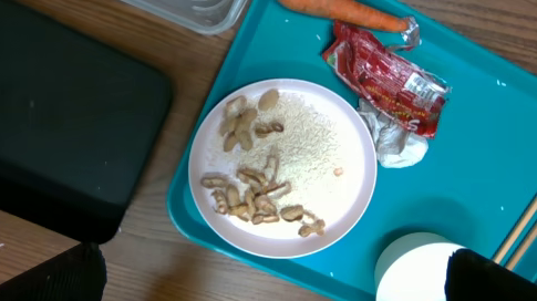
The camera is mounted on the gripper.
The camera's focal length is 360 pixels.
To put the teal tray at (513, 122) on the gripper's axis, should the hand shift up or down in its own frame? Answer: down
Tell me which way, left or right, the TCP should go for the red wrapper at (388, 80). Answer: right
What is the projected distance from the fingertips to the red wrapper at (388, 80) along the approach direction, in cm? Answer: 26.4 centimeters
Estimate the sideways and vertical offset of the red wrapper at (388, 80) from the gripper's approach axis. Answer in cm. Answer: right: 10.7 centimeters, then down: 3.2 centimeters
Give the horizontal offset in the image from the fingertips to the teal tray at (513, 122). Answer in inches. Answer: right: 9.9 inches
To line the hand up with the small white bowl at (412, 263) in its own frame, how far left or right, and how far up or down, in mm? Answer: right: 150 millimeters, then down: 229 millimeters
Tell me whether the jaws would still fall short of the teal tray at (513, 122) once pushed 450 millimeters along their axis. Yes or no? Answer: no
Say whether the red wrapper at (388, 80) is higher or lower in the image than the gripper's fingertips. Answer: higher
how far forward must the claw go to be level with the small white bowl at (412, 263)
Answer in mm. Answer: 223 millimeters
